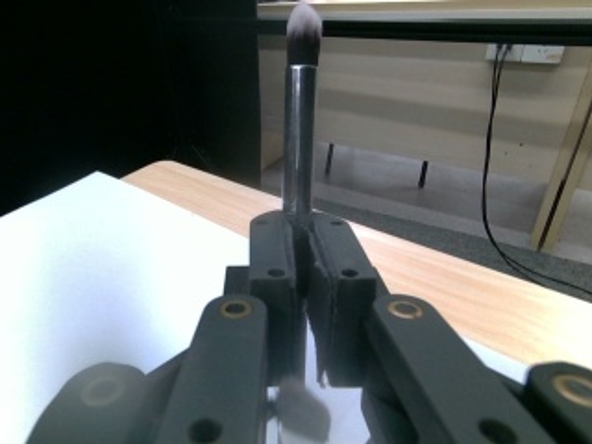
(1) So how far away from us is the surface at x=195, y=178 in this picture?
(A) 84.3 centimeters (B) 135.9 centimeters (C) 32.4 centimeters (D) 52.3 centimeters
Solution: D
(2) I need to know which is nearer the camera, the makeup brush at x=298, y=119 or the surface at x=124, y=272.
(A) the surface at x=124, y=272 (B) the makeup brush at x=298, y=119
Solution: B
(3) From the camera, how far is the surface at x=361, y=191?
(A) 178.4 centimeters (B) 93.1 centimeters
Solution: A
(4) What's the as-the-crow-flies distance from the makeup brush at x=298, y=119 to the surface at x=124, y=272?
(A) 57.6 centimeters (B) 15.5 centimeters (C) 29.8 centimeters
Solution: C
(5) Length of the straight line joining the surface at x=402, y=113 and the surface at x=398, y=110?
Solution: 1.8 centimeters.
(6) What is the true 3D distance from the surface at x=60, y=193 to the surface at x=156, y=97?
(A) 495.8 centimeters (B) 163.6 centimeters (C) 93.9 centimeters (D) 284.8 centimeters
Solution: C
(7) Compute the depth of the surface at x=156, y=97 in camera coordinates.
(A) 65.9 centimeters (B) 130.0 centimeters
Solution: B
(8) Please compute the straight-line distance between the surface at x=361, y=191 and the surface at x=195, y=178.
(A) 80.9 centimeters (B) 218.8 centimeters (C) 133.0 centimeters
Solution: C
